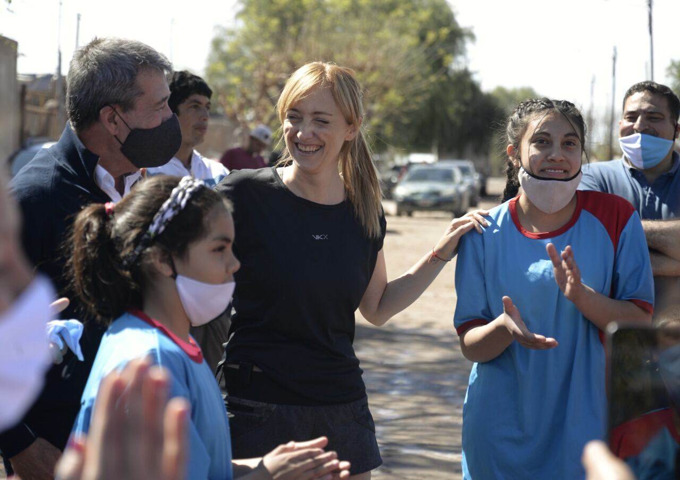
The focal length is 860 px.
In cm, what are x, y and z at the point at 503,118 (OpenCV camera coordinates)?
(76, -57, 401)

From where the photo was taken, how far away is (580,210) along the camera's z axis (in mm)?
3281

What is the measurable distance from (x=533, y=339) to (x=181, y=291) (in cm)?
118

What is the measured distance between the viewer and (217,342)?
4883 mm

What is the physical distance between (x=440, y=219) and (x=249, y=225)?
25091mm

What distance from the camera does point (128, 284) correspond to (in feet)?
8.05

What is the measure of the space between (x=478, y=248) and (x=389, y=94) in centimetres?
3009

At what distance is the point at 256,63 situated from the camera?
3036 centimetres

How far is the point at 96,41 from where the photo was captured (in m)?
3.37

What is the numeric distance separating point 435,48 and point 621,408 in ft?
156

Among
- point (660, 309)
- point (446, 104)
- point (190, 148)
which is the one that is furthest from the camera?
point (446, 104)

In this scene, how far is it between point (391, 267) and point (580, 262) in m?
12.4

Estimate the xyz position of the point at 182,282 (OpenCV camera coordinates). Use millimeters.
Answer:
(-444, 120, 2422)

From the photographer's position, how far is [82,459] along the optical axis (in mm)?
1528

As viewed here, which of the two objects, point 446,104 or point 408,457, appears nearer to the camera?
point 408,457

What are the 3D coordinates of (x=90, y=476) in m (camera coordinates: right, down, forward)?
(-0.42, 0.40, 1.44)

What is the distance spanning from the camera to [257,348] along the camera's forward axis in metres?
3.22

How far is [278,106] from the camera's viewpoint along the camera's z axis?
356 centimetres

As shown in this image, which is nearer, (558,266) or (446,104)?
(558,266)

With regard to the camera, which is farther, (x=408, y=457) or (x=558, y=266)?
(x=408, y=457)

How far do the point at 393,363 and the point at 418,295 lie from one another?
17.4 feet

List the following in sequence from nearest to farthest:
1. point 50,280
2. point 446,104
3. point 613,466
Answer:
point 613,466 → point 50,280 → point 446,104

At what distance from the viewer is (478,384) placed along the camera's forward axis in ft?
10.7
